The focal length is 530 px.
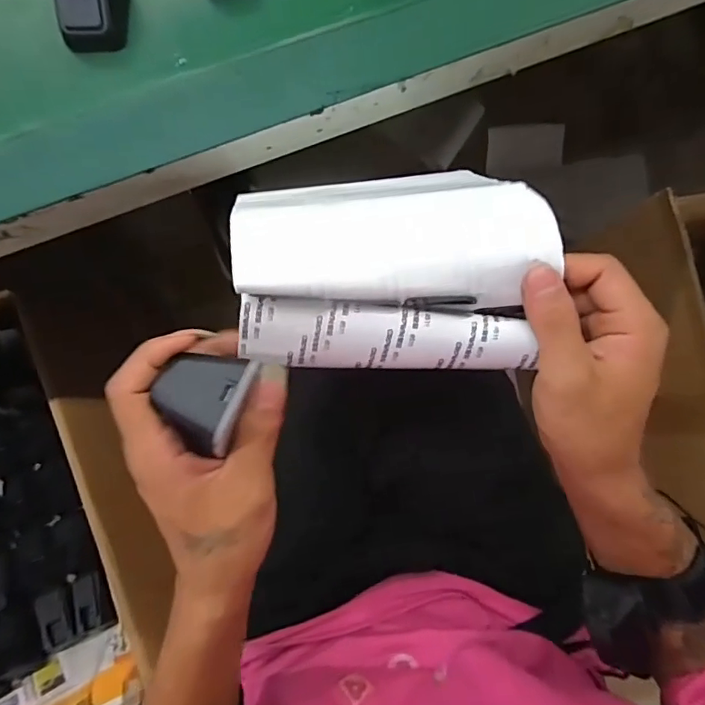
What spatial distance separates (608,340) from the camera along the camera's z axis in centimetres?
26.4

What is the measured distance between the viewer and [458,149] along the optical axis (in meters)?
1.09

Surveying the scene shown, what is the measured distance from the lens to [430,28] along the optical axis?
1.234 ft

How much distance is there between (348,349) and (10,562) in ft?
1.91

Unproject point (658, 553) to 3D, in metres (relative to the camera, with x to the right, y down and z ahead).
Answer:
(0.172, 0.113, 0.298)

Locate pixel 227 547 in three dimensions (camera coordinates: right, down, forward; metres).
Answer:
(-0.061, 0.096, 0.267)

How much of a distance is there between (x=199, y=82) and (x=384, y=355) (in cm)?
25.1

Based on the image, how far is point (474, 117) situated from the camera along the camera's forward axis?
42.25 inches

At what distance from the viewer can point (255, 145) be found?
38.3cm

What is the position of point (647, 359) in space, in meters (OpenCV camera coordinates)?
(0.145, 0.003, 0.254)

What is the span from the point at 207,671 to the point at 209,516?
0.09 meters

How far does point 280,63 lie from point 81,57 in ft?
0.46

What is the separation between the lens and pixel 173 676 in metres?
0.29

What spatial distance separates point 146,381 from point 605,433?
22.4cm

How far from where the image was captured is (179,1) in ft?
1.23

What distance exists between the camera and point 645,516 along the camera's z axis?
28.7 centimetres

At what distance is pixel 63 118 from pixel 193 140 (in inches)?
3.39

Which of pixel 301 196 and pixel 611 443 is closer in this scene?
pixel 611 443

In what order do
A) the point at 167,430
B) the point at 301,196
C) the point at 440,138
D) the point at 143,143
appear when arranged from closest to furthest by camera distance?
the point at 167,430
the point at 301,196
the point at 143,143
the point at 440,138

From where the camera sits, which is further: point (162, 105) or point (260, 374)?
point (162, 105)

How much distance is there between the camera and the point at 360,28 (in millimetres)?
374

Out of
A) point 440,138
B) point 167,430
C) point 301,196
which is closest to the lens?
point 167,430

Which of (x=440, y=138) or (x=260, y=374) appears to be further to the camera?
(x=440, y=138)
